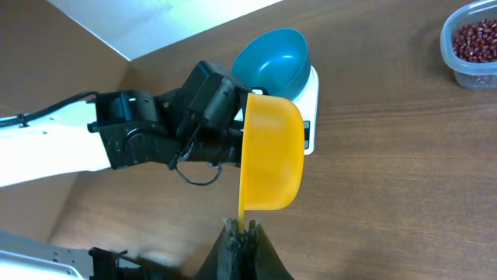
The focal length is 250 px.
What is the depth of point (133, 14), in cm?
88.2
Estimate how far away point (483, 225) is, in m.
0.302
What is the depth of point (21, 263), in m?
0.302
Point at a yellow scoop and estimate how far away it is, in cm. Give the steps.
Pixel: (273, 127)
Edge pixels: (269, 209), (276, 97)
Apparent span = √((276 − 269)² + (209 − 97)²) = 112 px
Physical span ≈ 4.9 cm
Depth = focal length × physical span / apparent span = 250 × 4.9 / 112 = 10.9 cm
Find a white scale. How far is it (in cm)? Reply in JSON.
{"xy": [306, 99], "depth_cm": 49.2}
